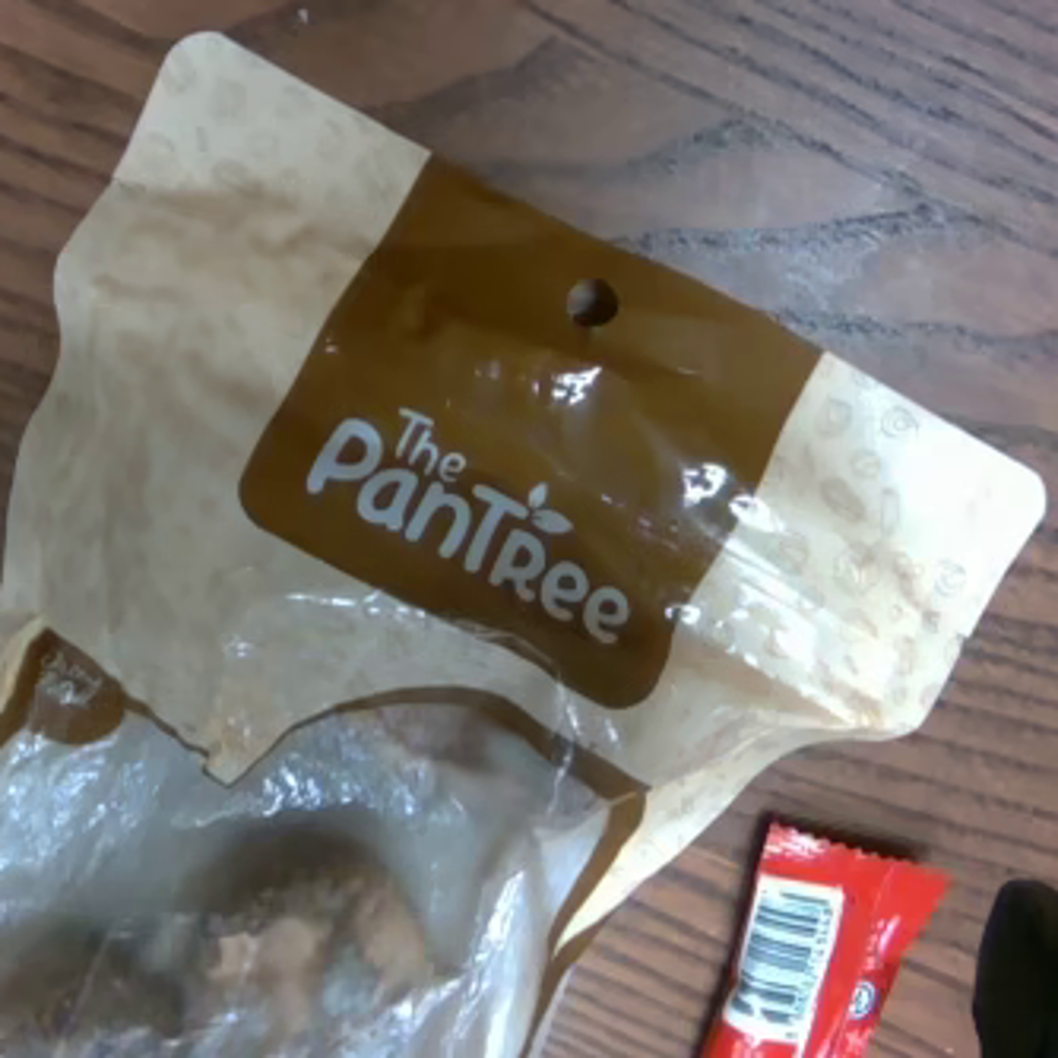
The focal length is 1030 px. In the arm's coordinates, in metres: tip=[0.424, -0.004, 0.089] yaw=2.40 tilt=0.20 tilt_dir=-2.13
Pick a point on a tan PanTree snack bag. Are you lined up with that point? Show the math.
Tan PanTree snack bag: pixel (492, 549)
Where the gripper would land: (436, 680)
Gap right in the image: about 0.008 m
Gap up in the image: about 0.021 m
Image right, in the arm's axes = (cos(yaw), sin(yaw)) = (cos(2.40), sin(2.40)) = (-0.737, 0.675)
Image up, in the arm's axes = (-sin(yaw), cos(yaw)) = (-0.675, -0.737)
Move = gap right * image right + gap up * image up = 0.008 * (-0.737, 0.675) + 0.021 * (-0.675, -0.737) = (-0.020, -0.010) m
Target = tip + move = (0.424, -0.004) + (-0.020, -0.010) = (0.404, -0.014) m
Distance to move = sqrt((-0.020)^2 + (-0.010)^2) = 0.022 m
Lined up (within 0.02 m)? 0.022 >= 0.02, so no
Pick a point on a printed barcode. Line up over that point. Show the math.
Printed barcode: pixel (793, 920)
Where the gripper would land: (436, 680)
Gap right in the image: about 0.066 m
Gap up in the image: about -0.052 m
Image right, in the arm's axes = (cos(yaw), sin(yaw)) = (cos(2.40), sin(2.40)) = (-0.737, 0.675)
Image up, in the arm's axes = (-sin(yaw), cos(yaw)) = (-0.675, -0.737)
Move = gap right * image right + gap up * image up = 0.066 * (-0.737, 0.675) + (-0.052) * (-0.675, -0.737) = (-0.014, 0.083) m
Target = tip + move = (0.424, -0.004) + (-0.014, 0.083) = (0.410, 0.079) m
Distance to move = sqrt((-0.014)^2 + 0.083^2) = 0.084 m
Lined up already (within 0.02 m)? 0.084 >= 0.02, so no
